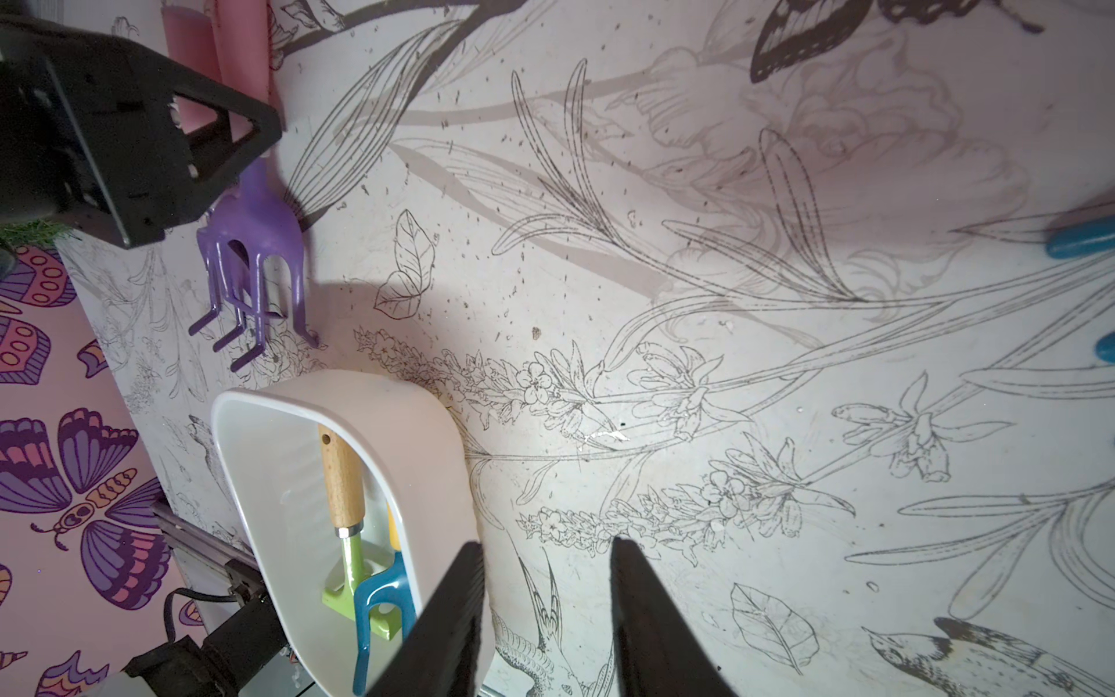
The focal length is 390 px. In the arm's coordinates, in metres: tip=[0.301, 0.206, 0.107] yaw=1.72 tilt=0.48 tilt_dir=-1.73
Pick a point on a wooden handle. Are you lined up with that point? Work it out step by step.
Wooden handle: at (342, 460)
Where the gripper would land: (647, 393)
Error right in the picture ≈ -0.198 m
Error up in the picture ≈ -0.081 m
Picture right, in the arm's axes = (cos(yaw), sin(yaw)) = (cos(1.72), sin(1.72)) = (-0.149, 0.989)
Picture up, in the arm's axes = (-sin(yaw), cos(yaw)) = (-0.989, -0.149)
Move = error right × picture right + error up × picture up = -0.198 × (-0.149, 0.989) + (-0.081) × (-0.989, -0.149) = (0.110, -0.184) m
New position = tip + move = (0.301, 0.206) + (0.110, -0.184) = (0.411, 0.022) m
Length of the move = √(0.110² + (-0.184)²) = 0.214 m
Lined up (within 0.02 m)? 0.214 ≥ 0.02, so no
